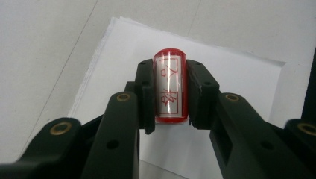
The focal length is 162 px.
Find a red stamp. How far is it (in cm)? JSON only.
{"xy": [170, 87], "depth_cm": 10.1}
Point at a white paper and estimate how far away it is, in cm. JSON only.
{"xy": [230, 78], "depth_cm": 13.5}
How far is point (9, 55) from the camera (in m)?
0.143
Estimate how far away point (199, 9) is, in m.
0.149
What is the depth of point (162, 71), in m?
0.104
